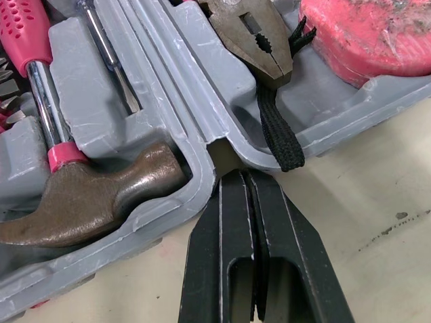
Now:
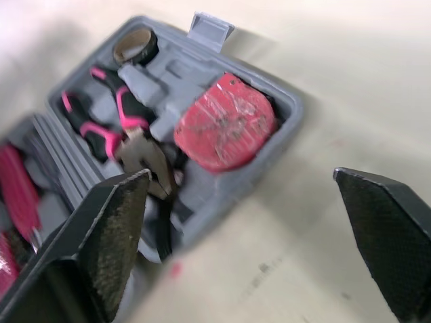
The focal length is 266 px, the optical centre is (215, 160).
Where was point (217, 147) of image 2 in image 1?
[386, 33]
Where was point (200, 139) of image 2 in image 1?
[360, 13]
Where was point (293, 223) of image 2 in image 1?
out of view
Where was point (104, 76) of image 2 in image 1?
out of view
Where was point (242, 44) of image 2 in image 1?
out of view
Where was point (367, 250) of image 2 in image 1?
on the gripper
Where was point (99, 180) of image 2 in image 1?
[167, 20]
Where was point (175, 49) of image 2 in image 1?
out of view
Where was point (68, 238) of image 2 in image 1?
on the gripper
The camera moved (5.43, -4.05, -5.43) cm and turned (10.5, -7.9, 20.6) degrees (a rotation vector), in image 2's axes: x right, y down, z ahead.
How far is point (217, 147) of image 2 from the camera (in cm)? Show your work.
Same point in image 1: (386, 33)
Lens distortion: small
Corrected for the turn = (386, 33) rotated by (-10.5, 7.9, -20.6) degrees = (374, 23)
Parallax in x = 374 - 217 = 157 px
Pixels from centre = 374 - 215 = 159 px
Depth = (focal length * move right - pixels from centre * move ahead) / parallax = (266 * 5.43 - 159 * (-5.43)) / 157 = (1444.38 - (-863.37)) / 157 = 2307.75 / 157 = 14.7 cm
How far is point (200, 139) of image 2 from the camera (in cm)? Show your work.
Same point in image 1: (360, 13)
Lens distortion: small
Corrected for the turn = (360, 13) rotated by (-10.5, 7.9, -20.6) degrees = (340, 18)
Parallax in x = 340 - 200 = 140 px
Pixels from centre = 340 - 215 = 125 px
Depth = (focal length * move right - pixels from centre * move ahead) / parallax = (266 * 5.43 - 125 * (-5.43)) / 140 = (1444.38 - (-678.75)) / 140 = 2123.13 / 140 = 15.2 cm
